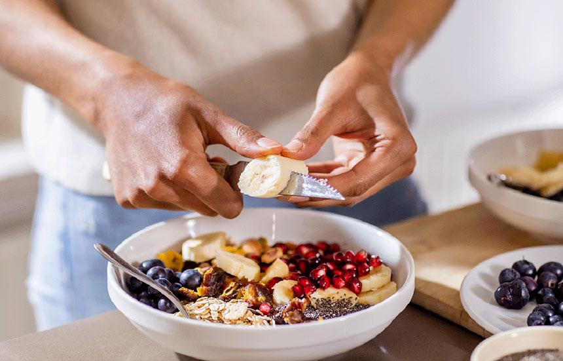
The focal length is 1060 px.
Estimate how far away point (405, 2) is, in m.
1.001
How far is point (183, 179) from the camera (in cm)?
77.6
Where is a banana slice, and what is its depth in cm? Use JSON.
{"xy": [269, 175], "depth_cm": 77.1}
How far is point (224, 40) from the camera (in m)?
0.980
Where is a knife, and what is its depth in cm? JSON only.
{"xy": [292, 186], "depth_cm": 77.3}
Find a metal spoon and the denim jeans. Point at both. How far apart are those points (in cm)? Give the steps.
Metal spoon: at (138, 275), depth ~ 74.6 cm
Denim jeans: at (112, 223), depth ~ 100.4 cm
Offset across the image ~ 6.5 cm
Depth offset = 100.4 - 74.6 = 25.8 cm
Distance = sqrt(offset across the image**2 + depth offset**2) = sqrt(6.5**2 + 25.8**2) = 26.6 cm
